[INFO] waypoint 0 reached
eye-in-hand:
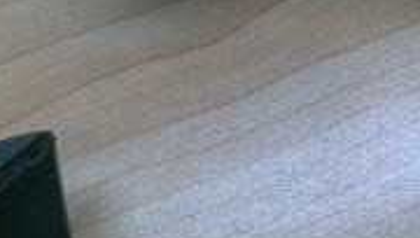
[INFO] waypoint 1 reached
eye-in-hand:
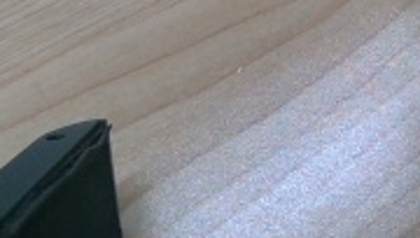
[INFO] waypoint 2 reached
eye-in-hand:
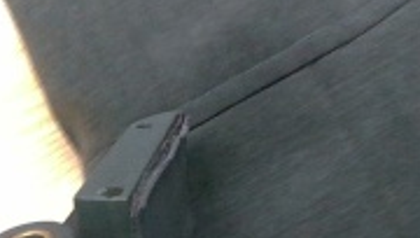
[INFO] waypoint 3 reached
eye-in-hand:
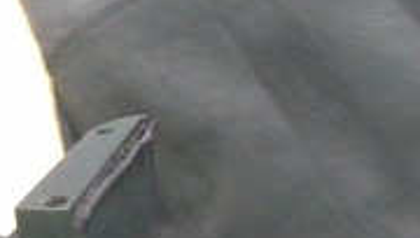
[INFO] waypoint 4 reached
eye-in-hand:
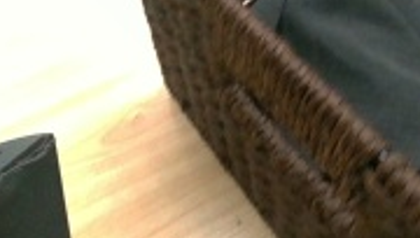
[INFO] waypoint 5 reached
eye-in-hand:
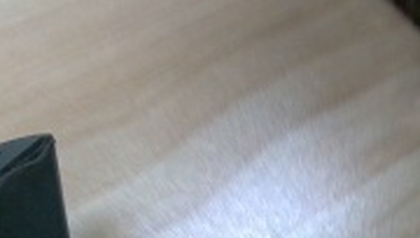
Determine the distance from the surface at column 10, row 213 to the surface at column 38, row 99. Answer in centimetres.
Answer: 6
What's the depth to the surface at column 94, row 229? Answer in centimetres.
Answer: 11
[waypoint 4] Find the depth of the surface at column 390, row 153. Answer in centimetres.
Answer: 12
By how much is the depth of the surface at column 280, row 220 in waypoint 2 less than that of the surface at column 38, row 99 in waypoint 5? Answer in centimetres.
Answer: 2
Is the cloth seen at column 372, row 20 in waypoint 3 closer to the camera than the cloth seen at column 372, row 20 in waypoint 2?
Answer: No.
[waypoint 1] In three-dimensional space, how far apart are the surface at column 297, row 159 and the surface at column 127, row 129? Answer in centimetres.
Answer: 4
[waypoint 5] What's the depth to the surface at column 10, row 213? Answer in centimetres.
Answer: 8
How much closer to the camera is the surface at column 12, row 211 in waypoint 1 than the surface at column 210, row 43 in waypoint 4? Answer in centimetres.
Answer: 13
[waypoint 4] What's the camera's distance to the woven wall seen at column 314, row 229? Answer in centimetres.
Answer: 19
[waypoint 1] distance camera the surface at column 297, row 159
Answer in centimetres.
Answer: 11
